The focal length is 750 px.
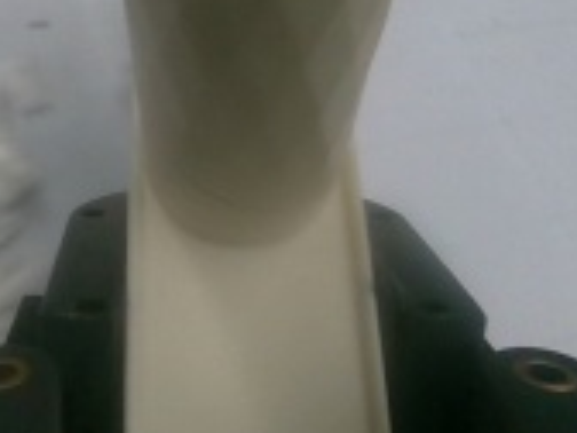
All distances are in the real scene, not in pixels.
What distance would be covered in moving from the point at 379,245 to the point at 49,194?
0.082 m

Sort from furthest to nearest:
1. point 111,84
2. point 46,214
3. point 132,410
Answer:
point 111,84 → point 46,214 → point 132,410

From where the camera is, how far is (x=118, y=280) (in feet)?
0.282

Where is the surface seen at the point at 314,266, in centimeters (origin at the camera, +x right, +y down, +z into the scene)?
(0.3, 0.6, 9.0)

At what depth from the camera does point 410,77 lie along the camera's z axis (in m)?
0.212

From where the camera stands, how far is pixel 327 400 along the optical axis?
80 millimetres

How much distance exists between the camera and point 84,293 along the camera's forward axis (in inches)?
3.24

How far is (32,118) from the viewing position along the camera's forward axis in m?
0.158

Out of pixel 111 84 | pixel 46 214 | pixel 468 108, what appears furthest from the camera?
pixel 468 108

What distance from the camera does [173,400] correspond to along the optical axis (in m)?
0.078

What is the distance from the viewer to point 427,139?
0.671ft

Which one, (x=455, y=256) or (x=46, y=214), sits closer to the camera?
(x=46, y=214)

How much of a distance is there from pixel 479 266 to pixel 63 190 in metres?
0.103

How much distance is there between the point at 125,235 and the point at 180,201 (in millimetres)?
10

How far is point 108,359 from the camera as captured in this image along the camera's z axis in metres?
0.077

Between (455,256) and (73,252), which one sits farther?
(455,256)

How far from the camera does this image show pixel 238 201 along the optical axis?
8.7cm

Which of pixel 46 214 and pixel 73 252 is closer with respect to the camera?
pixel 73 252

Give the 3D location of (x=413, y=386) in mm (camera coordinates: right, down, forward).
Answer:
(13, 18, 83)

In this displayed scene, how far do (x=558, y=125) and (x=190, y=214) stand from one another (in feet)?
0.545

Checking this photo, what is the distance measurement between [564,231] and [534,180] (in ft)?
0.052

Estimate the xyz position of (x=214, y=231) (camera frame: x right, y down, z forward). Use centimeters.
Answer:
(-0.9, 0.2, 8.9)
